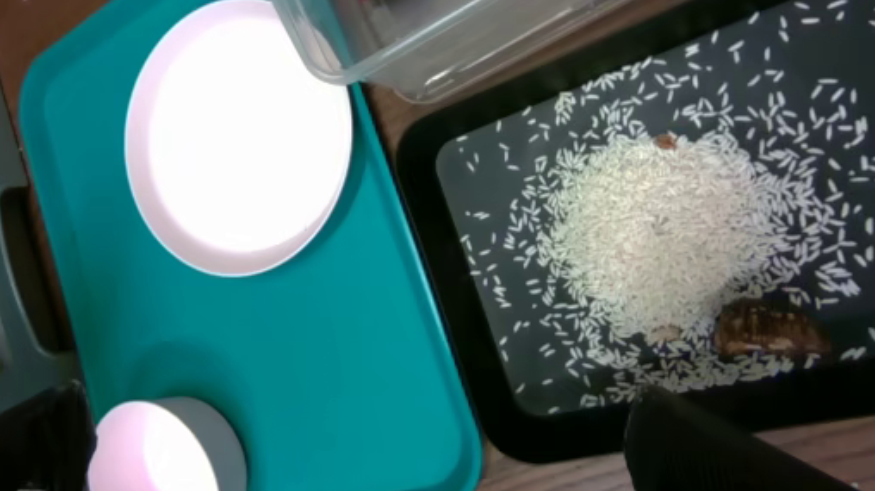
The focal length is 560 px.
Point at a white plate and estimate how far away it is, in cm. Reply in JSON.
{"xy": [242, 124], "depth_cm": 39.2}
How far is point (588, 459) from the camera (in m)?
0.30
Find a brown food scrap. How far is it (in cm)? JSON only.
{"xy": [762, 328], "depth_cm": 25.4}
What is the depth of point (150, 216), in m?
0.41
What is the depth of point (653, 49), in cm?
28.4
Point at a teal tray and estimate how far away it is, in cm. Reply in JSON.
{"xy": [305, 347], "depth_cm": 37.6}
